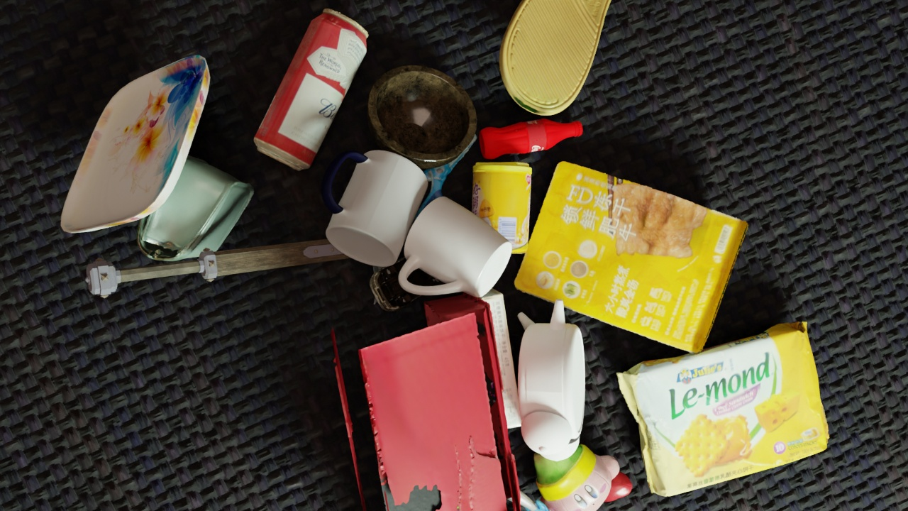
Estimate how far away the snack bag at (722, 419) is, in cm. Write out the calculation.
Edges: (639, 434), (818, 384)
Actual size ≈ 22.5 cm
Size in the image = √((818 - 639)² + (434 - 384)²) = 186 px
Focal length ≈ 650 px
Depth = focal length × actual size / size in the image = 650 × 22.5 / 186 = 78.6 cm
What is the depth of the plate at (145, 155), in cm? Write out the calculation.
Edges: (204, 58), (63, 230)
Actual size ≈ 22.4 cm
Size in the image = √((204 - 63)² + (230 - 58)²) = 222 px
Depth = focal length × actual size / size in the image = 650 × 22.4 / 222 = 65.6 cm
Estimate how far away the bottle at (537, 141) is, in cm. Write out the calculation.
Edges: (479, 145), (582, 127)
Actual size ≈ 12.1 cm
Size in the image = √((582 - 479)² + (145 - 127)²) = 105 px
Depth = focal length × actual size / size in the image = 650 × 12.1 / 105 = 74.9 cm
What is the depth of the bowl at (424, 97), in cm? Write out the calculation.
Edges: (368, 117), (477, 117)
Actual size ≈ 12.1 cm
Size in the image = 477 - 368 = 109 px
Depth = focal length × actual size / size in the image = 650 × 12.1 / 109 = 72.2 cm
